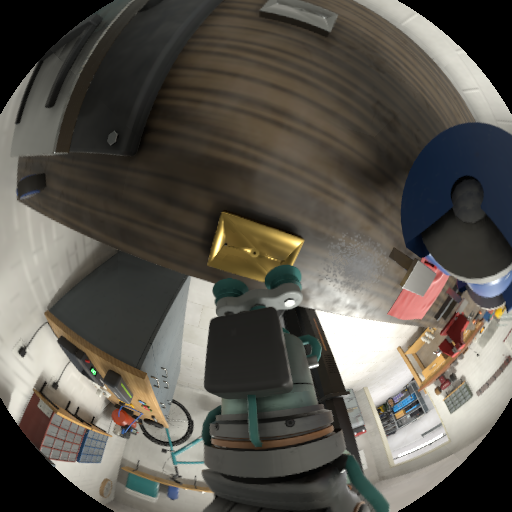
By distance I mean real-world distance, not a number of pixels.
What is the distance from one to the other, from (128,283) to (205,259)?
0.842 metres

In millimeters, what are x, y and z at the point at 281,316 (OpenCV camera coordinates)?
(168, 398, 1105)

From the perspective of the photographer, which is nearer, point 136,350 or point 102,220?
point 102,220

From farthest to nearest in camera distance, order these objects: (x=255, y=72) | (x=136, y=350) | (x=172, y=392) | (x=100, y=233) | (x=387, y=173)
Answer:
(x=172, y=392), (x=136, y=350), (x=100, y=233), (x=387, y=173), (x=255, y=72)

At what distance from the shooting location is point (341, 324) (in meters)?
1.547

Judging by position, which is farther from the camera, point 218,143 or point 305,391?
point 218,143

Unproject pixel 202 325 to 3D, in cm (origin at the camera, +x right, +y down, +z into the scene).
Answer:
(-49.6, 64.5, 149.8)

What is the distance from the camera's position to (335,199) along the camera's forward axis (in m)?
0.195

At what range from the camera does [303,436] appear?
0.040 metres

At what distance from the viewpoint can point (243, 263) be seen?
8.30 inches

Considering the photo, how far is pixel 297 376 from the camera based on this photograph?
0.225 feet

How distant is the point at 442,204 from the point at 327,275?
0.180 meters

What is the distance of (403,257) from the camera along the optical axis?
0.521 ft

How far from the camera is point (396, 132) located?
0.149 m

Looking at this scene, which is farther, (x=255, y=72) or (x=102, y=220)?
(x=102, y=220)

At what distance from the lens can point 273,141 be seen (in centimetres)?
16.7

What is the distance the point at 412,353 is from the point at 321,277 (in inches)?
138.12

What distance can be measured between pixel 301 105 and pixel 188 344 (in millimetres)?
2018

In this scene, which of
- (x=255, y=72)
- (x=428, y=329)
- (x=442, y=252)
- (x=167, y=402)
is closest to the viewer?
(x=442, y=252)

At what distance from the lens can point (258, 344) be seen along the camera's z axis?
0.060 m

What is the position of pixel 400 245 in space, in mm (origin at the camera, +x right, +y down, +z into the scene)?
(238, -17, 222)

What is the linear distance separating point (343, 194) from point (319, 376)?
654 mm

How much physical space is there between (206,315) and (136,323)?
875mm
